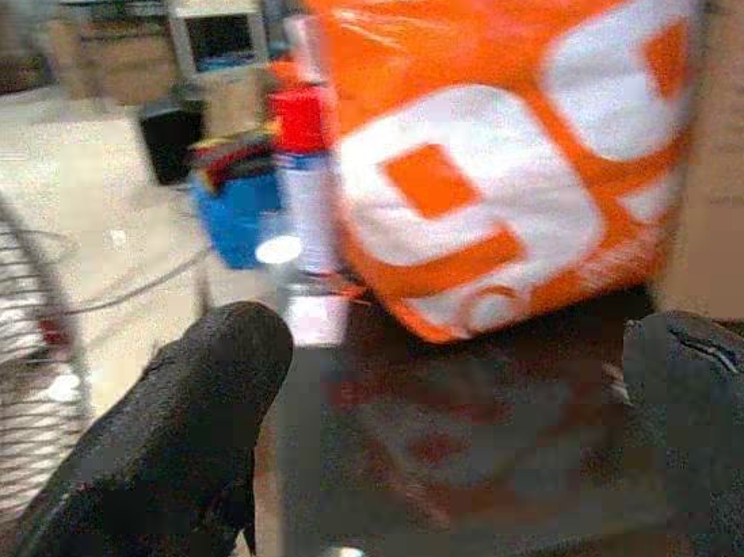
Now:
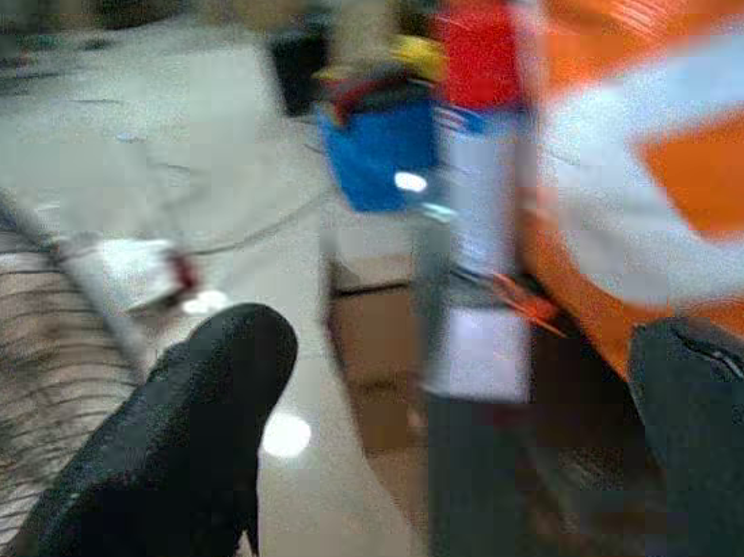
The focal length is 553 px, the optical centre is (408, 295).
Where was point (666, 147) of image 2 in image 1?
[399, 166]
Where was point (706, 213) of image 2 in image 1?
[426, 205]
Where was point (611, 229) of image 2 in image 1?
[379, 219]
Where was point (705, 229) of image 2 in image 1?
[426, 213]
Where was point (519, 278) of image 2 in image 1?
[341, 273]
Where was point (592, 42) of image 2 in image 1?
[355, 110]
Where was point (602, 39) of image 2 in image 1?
[359, 108]
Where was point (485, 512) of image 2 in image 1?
[312, 412]
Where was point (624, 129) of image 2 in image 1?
[376, 157]
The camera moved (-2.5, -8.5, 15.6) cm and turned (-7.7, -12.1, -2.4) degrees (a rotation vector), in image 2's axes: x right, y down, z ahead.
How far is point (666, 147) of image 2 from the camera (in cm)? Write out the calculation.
In image 1: (399, 166)
Lens distortion: small
Corrected for the turn = (399, 166) rotated by (7.7, 12.1, 2.4) degrees = (527, 83)
Disparity in x = 527 − 666 = -139 px
Pixels from centre = 527 − 408 = 119 px
Depth = (focal length × move right − pixels from centre × move ahead) / disparity = (553 × (-2.5) − 119 × 15.6) / (-139) = (-1382.5 − 1856.4) / (-139) = -3238.9 / (-139) = 23.3 cm
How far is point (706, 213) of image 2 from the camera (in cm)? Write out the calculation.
In image 1: (426, 205)
Lens distortion: small
Corrected for the turn = (426, 205) rotated by (7.7, 12.1, 2.4) degrees = (554, 126)
Disparity in x = 554 − 706 = -152 px
Pixels from centre = 554 − 408 = 146 px
Depth = (focal length × move right − pixels from centre × move ahead) / disparity = (553 × (-2.5) − 146 × 15.6) / (-152) = (-1382.5 − 2277.6) / (-152) = -3660.1 / (-152) = 24.1 cm
